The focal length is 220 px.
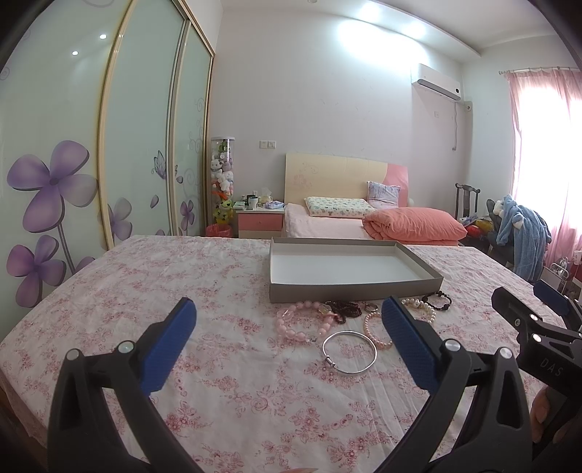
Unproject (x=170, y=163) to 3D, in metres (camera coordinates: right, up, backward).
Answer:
(-0.892, 0.549, -1.437)

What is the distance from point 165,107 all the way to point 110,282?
145.8cm

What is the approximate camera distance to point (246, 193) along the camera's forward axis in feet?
7.968

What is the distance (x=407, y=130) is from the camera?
90.53 inches

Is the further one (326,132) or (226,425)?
(326,132)

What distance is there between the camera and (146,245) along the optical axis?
1.668 feet

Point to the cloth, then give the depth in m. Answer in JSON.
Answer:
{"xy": [218, 400], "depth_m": 0.168}

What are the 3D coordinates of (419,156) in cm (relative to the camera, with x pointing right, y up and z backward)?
(168.0, 105.0, -241.9)

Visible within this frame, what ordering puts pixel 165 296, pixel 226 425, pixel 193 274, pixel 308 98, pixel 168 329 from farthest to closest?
pixel 308 98 > pixel 193 274 > pixel 165 296 > pixel 226 425 > pixel 168 329

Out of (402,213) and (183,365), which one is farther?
(402,213)

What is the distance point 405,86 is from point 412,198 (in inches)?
59.64

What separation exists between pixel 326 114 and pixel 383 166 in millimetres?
892

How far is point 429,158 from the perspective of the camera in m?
2.427

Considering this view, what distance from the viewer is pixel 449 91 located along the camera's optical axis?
1.972 m

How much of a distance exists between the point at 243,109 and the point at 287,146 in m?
0.659

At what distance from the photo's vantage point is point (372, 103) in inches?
85.86

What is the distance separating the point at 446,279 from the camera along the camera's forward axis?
0.414m

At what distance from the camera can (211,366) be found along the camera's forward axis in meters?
0.208
